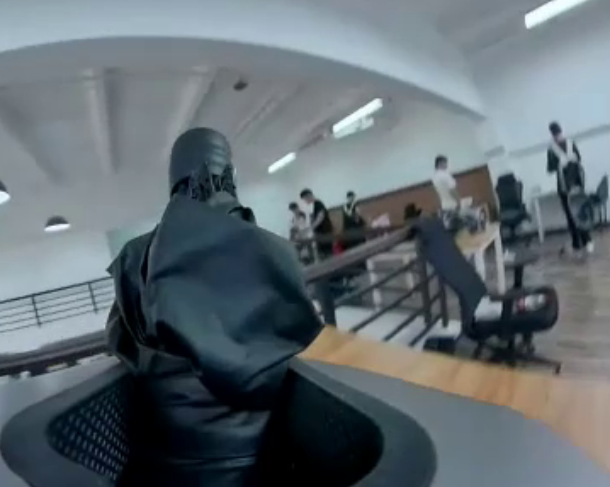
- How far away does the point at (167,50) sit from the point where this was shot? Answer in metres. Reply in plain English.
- The point at (167,50) has a depth from the camera of 0.91 meters.
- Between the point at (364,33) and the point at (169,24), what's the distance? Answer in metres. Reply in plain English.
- Measured point to point, the point at (364,33) and the point at (169,24) are 1.76 meters apart.
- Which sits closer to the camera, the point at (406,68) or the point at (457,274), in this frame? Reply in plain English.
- Comparing the point at (406,68) and the point at (457,274), the smaller distance from the camera belongs to the point at (457,274).
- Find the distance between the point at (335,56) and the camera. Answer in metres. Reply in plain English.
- Seen from the camera, the point at (335,56) lies at a depth of 1.57 meters.
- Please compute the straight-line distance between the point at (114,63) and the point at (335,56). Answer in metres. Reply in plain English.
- The straight-line distance between the point at (114,63) and the point at (335,56) is 1.39 meters.
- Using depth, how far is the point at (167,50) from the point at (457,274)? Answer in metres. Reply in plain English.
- The real-world distance between the point at (167,50) and the point at (457,274) is approximately 2.12 meters.
